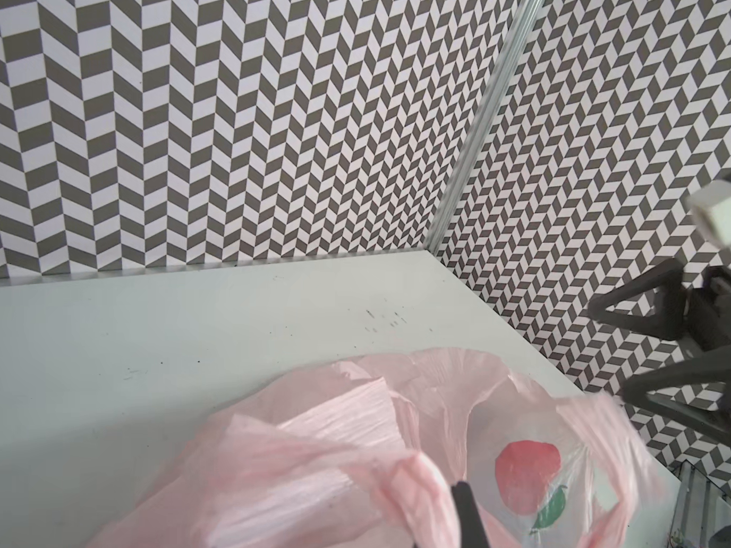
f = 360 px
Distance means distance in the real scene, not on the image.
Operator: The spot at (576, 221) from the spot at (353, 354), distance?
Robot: The distance is about 20.8in.
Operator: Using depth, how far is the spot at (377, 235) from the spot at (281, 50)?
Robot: 16.3in
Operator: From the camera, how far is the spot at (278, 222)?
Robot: 27.1in or so.
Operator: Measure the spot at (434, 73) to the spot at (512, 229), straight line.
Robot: About 13.9in, straight-line.
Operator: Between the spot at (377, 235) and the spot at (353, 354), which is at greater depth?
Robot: The spot at (377, 235), it's more distant.
